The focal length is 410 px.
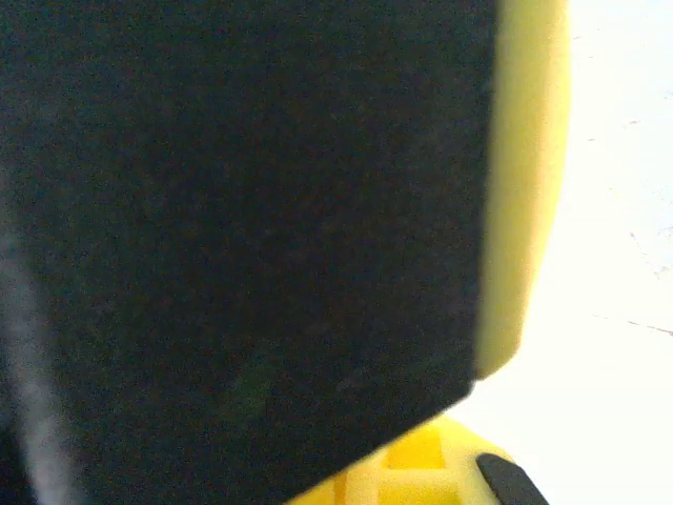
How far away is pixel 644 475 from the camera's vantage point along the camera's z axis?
11.7cm

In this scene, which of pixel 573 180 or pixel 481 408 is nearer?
pixel 573 180

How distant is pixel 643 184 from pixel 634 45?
0.04m

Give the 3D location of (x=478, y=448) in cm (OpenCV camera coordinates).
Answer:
(2.3, 3.0, 6.4)

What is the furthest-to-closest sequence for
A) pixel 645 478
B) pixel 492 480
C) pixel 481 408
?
pixel 481 408
pixel 645 478
pixel 492 480

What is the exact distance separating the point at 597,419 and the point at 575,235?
0.06 m

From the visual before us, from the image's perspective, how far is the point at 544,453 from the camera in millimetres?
140

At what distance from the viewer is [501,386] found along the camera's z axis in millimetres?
151

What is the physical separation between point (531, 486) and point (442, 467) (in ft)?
0.04

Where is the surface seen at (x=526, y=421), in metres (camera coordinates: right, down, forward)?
(0.069, 0.059, 0.144)

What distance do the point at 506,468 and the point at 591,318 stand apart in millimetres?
86

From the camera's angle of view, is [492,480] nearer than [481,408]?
Yes

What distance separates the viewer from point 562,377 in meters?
0.13

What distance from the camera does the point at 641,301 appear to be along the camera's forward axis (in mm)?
114

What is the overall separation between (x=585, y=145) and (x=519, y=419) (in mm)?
95

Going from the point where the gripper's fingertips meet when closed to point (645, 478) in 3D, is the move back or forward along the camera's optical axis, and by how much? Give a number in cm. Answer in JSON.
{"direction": "forward", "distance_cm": 2.5}

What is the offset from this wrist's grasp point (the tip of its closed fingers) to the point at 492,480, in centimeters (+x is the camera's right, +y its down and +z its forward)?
(2.0, -0.4, -3.7)

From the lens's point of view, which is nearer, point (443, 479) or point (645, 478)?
point (443, 479)

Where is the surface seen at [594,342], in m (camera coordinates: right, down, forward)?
(0.080, 0.027, 0.125)

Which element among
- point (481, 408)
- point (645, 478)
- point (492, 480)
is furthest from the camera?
point (481, 408)

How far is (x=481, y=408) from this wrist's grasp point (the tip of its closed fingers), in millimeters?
90

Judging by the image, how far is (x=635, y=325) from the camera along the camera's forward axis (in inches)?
4.56

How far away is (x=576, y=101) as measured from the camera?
0.12 metres

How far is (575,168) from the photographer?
124mm

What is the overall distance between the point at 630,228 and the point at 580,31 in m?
0.06

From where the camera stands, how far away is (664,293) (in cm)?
11.0

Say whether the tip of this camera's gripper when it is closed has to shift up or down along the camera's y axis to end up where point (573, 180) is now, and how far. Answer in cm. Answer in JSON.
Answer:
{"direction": "up", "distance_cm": 5.8}
